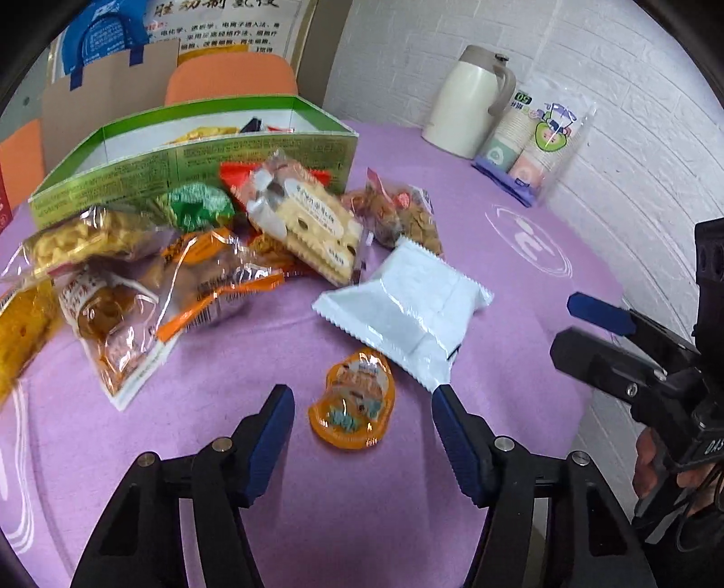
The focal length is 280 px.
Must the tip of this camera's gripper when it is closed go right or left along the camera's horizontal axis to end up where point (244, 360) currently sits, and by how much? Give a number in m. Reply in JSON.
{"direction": "left", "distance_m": 0.057}

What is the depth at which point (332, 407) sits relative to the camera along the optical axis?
10.8 cm

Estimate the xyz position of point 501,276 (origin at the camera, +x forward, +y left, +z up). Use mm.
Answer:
(227, -124, 36)

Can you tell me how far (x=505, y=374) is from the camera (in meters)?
0.163

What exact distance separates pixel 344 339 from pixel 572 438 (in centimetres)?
17.7

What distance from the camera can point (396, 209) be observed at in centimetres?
17.2

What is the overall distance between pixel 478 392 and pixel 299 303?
0.114 m

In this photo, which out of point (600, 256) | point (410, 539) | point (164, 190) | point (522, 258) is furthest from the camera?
point (600, 256)

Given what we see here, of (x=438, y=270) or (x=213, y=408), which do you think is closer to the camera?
(x=213, y=408)

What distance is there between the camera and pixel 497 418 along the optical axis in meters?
0.141

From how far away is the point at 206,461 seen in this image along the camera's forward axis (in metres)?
0.061

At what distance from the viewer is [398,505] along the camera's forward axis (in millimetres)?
101

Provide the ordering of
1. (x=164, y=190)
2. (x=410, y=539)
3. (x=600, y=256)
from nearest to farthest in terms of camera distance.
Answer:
1. (x=410, y=539)
2. (x=164, y=190)
3. (x=600, y=256)

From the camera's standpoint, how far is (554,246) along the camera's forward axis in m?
0.321

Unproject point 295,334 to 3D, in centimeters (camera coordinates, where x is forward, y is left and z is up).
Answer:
(14.0, 3.4, -0.9)

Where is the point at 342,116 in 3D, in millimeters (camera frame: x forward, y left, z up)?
(809, 74, 712)

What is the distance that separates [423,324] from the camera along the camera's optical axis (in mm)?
129

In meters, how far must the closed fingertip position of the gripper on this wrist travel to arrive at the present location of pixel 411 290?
0.055

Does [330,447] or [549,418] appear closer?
[330,447]

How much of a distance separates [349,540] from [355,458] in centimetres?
3.8

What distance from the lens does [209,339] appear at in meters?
0.124

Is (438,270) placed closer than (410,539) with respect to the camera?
No

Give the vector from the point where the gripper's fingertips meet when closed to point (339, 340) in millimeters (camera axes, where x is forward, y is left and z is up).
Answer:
(14, 12, 22)

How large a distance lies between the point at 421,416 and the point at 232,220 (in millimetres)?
149

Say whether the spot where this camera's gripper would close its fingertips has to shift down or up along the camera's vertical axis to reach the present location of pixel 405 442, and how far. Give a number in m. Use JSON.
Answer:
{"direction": "down", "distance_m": 0.024}

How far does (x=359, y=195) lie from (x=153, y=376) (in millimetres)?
181

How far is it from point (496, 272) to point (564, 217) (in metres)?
0.361
